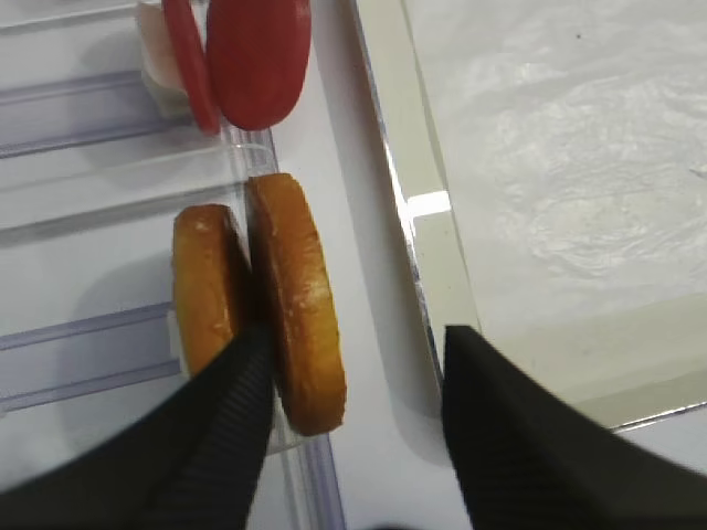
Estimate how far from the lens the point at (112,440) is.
7.4 cm
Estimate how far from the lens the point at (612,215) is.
29.6 cm
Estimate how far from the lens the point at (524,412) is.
8.0 cm
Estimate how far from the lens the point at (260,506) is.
25.9 cm
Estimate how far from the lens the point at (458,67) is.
30.2 cm
